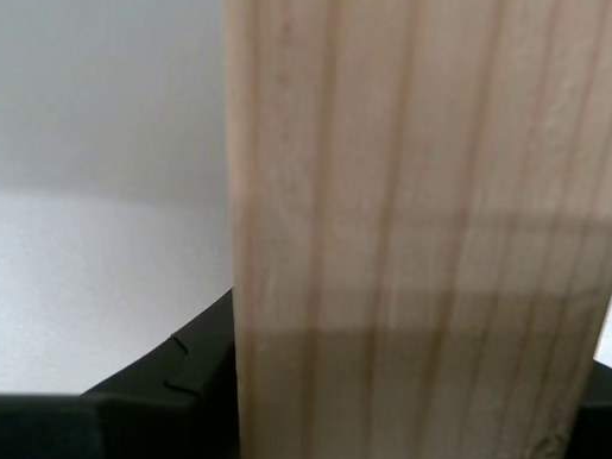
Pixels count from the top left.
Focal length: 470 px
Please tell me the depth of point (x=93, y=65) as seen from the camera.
about 11.4 centimeters
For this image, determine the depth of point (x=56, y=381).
about 13.8 centimeters
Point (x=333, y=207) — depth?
about 5.0 centimeters
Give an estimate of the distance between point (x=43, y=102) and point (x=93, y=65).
about 1.6 centimeters
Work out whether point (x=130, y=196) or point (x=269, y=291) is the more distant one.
point (x=130, y=196)
